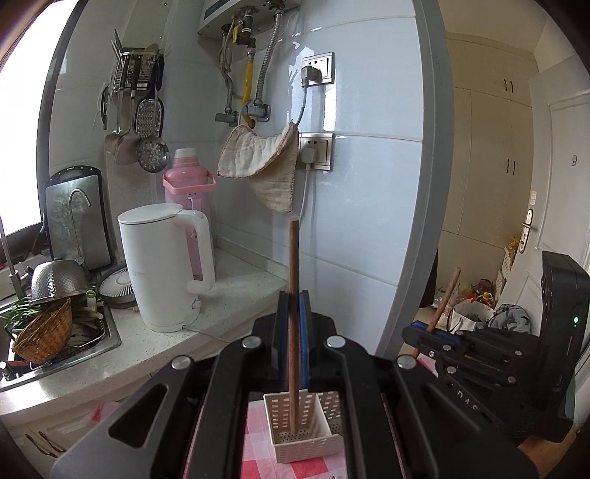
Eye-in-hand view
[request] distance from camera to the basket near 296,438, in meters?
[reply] Approx. 0.294 m
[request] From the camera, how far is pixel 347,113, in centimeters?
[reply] Approx. 42.0 cm
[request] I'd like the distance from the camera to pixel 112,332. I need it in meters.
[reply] Approx. 0.359 m
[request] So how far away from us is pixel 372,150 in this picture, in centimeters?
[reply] Approx. 41.4 cm
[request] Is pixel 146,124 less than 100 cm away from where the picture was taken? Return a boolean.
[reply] True
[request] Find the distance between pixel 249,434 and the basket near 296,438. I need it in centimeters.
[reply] Approx. 8.6 cm
